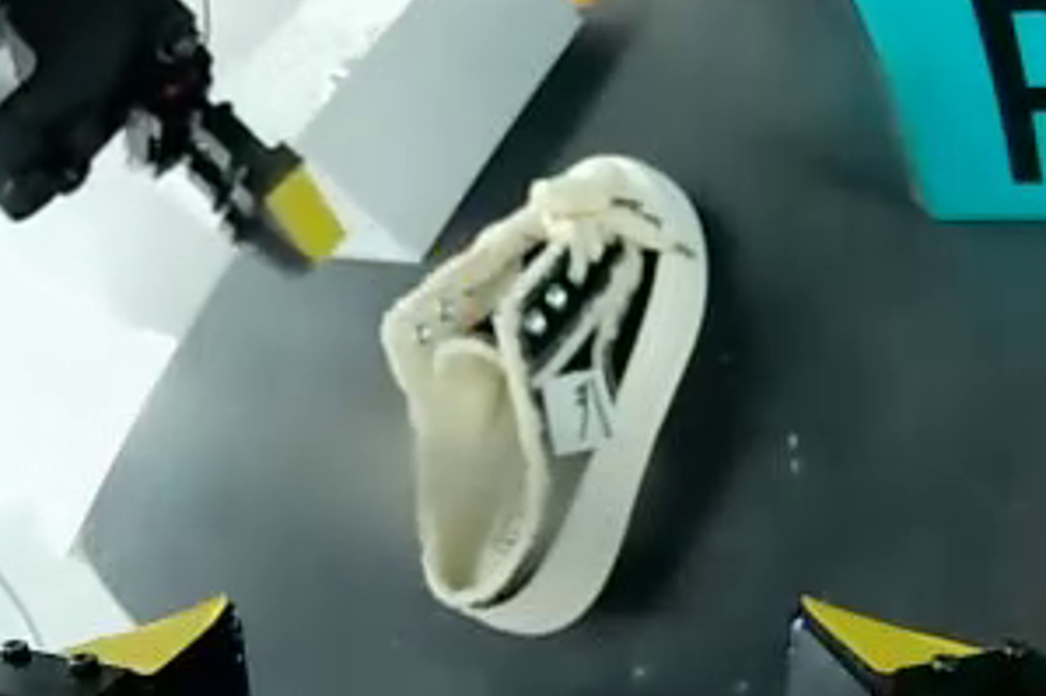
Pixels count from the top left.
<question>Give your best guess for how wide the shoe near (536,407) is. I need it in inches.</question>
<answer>About 5.5 inches</answer>
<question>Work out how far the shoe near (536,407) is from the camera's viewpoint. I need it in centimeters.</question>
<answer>About 30.4 centimeters</answer>
